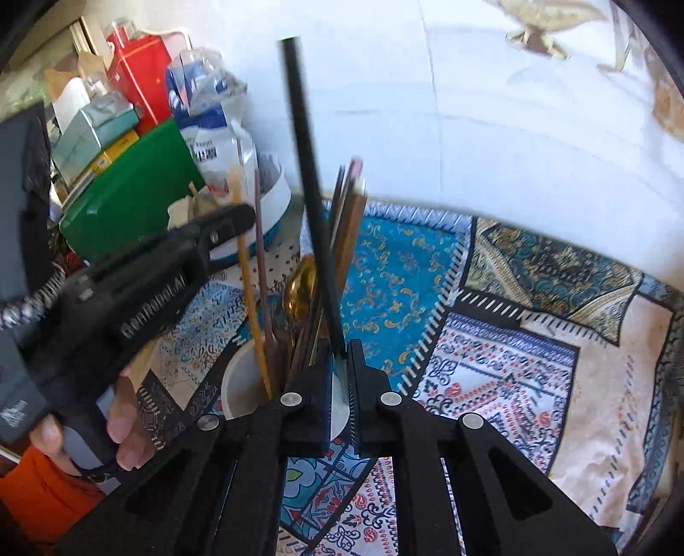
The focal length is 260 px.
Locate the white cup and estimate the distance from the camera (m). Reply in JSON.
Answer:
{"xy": [240, 385], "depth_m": 0.196}

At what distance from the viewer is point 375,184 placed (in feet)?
1.074

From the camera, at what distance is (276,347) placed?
202mm

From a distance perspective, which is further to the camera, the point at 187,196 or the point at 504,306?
the point at 187,196

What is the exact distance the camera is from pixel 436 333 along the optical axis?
26.2 cm

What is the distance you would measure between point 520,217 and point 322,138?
261mm

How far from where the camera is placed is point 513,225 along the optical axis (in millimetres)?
246

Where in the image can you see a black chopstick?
[310,171]

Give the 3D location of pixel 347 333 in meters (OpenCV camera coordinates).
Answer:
(0.014, 0.057, 0.292)

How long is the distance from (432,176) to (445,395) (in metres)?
0.234

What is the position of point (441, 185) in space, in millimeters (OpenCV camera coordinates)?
(123, -111, 271)

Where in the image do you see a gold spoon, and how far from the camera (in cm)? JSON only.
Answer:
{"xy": [302, 291], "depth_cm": 17.3}

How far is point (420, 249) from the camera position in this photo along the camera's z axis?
0.332 meters

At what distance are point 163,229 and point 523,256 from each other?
549 mm

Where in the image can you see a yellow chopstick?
(252, 300)

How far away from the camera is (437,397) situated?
0.734ft

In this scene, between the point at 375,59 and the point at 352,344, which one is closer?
the point at 352,344

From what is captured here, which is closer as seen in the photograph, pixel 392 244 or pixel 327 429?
pixel 327 429

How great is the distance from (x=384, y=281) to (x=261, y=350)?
6.98 inches

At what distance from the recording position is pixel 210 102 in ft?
0.667

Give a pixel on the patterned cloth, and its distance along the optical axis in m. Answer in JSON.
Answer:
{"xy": [513, 364], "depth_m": 0.217}

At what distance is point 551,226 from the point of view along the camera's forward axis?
21.1cm
